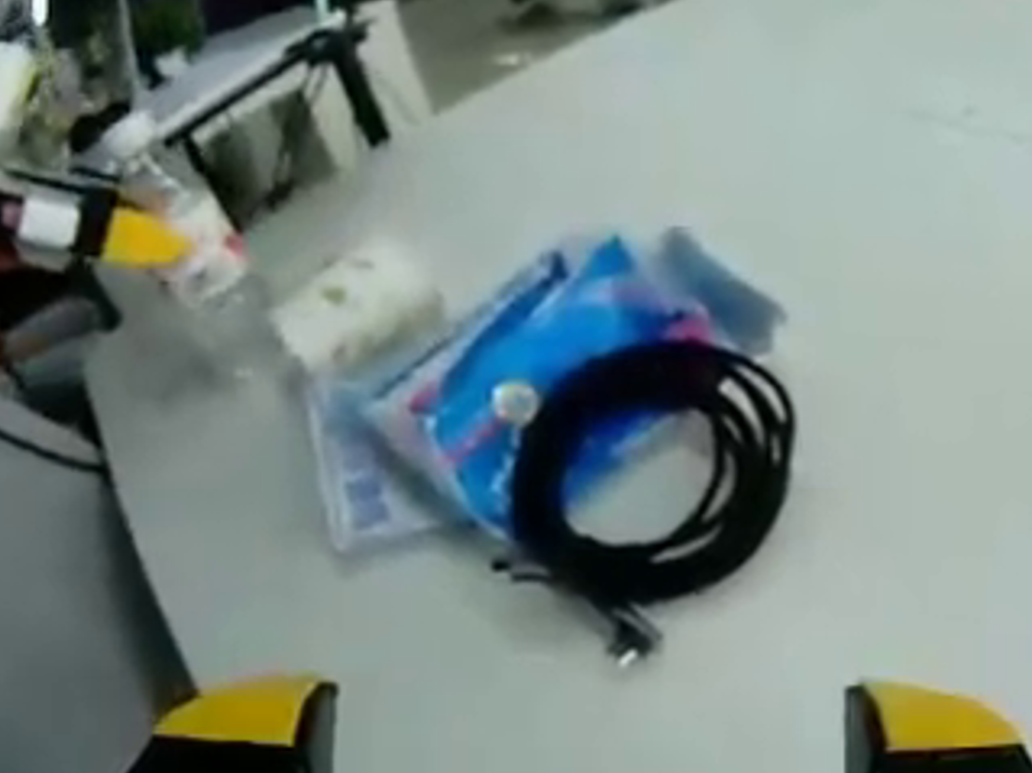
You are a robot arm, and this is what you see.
Which vertical direction in the image is the blue packet from the bottle? Answer up or down.
down
The bottle stays put; if you carried the paper cup there, would you move it right or left across the image?
left
What is the camera-frame offset (left/right, up/down, forward/back) of the blue packet at (477,392) relative to the paper cup at (344,312)? (Unit: cm) A rough figure will do.
8 to the right; 4 down; 6 back
is the paper cup less than 3 cm across
(Y/N)
N
